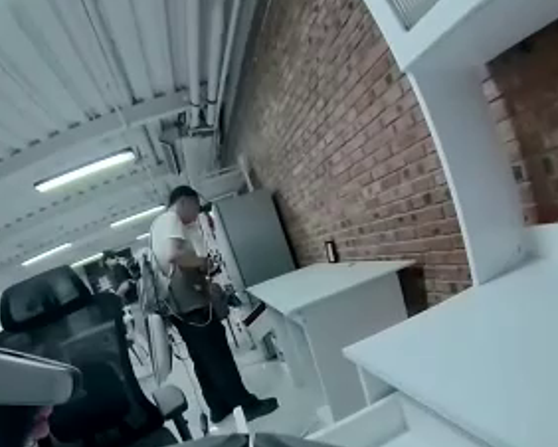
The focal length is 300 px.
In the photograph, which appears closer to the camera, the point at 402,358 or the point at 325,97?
the point at 402,358

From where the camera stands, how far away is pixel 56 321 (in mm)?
876

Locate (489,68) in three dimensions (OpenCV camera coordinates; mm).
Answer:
(575, -443, 725)

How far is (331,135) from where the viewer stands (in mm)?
1615

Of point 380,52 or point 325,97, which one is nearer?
point 380,52

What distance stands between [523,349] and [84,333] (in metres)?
1.212

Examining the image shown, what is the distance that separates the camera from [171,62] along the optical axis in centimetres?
262.2

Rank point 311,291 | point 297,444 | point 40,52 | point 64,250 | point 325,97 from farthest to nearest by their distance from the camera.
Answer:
point 64,250 > point 40,52 > point 325,97 > point 311,291 > point 297,444

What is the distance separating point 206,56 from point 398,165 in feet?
6.386

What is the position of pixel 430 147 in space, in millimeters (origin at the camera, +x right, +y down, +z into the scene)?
(535, -281, 1032)

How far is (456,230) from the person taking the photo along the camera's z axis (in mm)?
1012

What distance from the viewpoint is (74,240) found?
11.898 ft

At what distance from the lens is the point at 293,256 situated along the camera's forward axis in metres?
2.732

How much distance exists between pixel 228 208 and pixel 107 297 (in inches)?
65.52

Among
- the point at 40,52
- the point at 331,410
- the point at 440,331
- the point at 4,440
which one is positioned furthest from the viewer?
the point at 40,52

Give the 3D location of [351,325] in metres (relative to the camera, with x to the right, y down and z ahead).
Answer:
(0.293, 0.396, 1.130)

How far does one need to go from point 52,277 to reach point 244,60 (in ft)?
7.314

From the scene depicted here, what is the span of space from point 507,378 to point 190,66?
2587 millimetres

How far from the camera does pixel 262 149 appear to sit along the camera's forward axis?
2.730 metres

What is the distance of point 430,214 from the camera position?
1117 mm

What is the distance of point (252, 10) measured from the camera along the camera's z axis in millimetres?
1926

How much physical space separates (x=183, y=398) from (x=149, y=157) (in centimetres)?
380.1

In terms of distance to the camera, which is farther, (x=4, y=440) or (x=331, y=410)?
(x=331, y=410)
